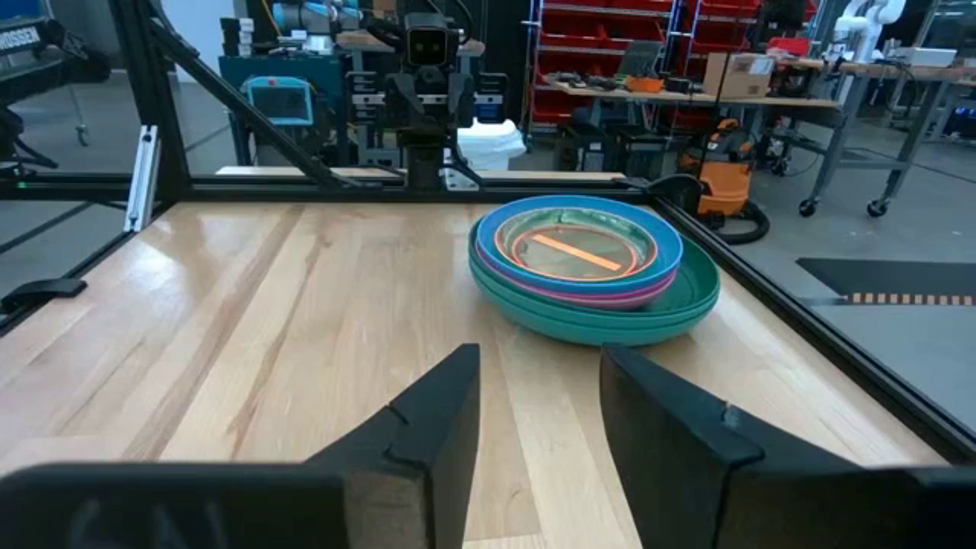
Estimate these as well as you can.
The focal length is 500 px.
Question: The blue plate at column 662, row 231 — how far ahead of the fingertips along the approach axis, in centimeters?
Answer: around 38.4 centimeters

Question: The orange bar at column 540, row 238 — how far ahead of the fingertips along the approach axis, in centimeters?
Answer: around 40.1 centimeters

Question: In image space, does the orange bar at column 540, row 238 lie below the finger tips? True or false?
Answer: false

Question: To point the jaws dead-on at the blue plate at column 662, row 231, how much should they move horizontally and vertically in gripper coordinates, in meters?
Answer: right 0.160 meters / down 0.074 meters

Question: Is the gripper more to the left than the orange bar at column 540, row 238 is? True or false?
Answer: true

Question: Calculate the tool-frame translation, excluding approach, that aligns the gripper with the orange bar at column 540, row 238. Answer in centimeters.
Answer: right 4.0 centimeters / down 8.7 centimeters

